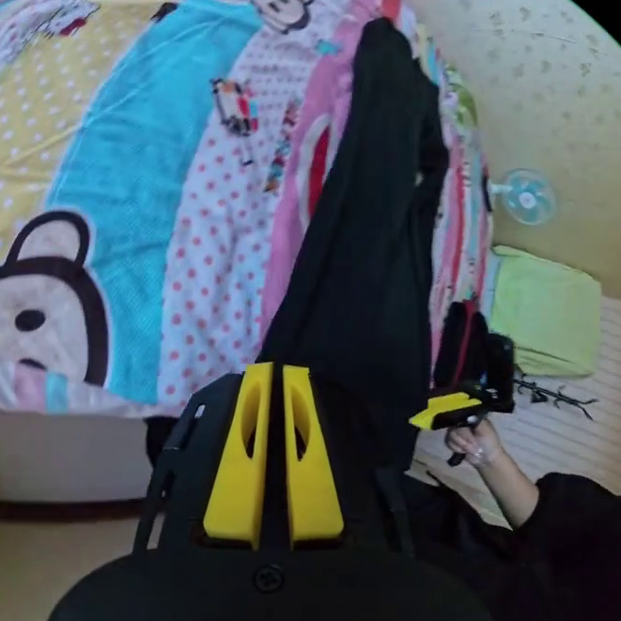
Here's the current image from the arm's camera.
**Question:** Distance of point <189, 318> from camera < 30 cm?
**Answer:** Yes.

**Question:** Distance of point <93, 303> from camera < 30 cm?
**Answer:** Yes.

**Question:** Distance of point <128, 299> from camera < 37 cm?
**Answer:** Yes.

